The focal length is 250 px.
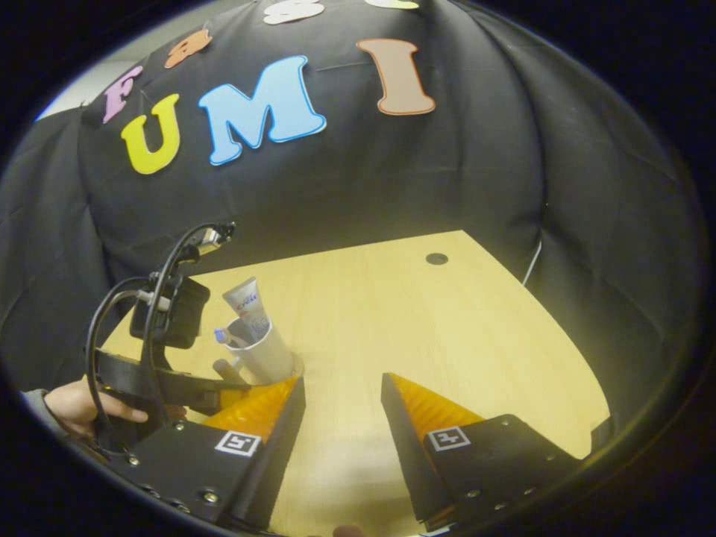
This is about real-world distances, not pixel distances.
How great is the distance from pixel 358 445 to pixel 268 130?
0.727 meters

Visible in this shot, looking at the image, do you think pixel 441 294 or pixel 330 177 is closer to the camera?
pixel 441 294

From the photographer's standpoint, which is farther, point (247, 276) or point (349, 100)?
point (247, 276)

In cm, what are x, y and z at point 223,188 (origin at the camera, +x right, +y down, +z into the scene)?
(-38.2, -26.8, 57.8)

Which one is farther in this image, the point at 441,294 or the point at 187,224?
the point at 187,224

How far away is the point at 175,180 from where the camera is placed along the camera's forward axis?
0.555 meters

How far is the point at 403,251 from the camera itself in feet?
1.957

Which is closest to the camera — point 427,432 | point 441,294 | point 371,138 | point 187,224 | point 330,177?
point 427,432

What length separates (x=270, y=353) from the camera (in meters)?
0.267

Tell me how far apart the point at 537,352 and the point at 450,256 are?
13.02 inches

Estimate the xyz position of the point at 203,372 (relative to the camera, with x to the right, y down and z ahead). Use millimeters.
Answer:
(-256, 198, 305)

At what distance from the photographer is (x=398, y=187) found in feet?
1.918

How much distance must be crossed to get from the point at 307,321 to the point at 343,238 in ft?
1.076

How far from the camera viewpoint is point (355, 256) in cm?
61.6

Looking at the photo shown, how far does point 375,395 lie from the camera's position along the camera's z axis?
0.848 ft

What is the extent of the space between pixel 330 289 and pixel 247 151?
47.2cm

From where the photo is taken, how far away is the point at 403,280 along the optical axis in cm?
47.9

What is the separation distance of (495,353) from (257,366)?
32.3 cm

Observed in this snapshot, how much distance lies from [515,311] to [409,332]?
7.59 inches

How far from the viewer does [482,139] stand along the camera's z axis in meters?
0.485

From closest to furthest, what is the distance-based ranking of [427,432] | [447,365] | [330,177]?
[427,432], [447,365], [330,177]

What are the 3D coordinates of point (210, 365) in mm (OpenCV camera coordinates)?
(-248, 188, 321)

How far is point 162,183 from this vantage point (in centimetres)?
54.9
